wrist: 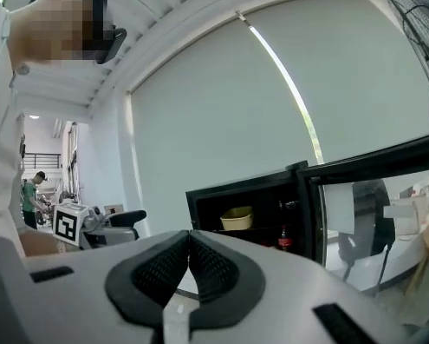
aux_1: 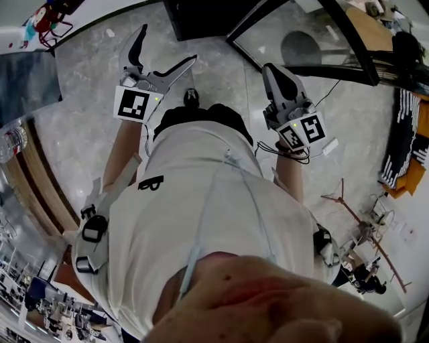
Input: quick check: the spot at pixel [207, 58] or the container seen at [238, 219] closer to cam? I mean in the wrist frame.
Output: container seen at [238, 219]
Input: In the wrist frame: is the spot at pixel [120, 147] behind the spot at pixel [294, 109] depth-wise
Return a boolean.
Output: true
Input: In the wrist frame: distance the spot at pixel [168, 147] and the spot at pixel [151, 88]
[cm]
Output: 84.6
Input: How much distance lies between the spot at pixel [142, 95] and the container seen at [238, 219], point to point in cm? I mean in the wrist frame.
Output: 181.3
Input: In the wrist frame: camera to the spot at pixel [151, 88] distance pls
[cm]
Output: 133.5
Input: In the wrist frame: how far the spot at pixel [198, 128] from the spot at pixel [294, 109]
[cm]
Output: 77.8
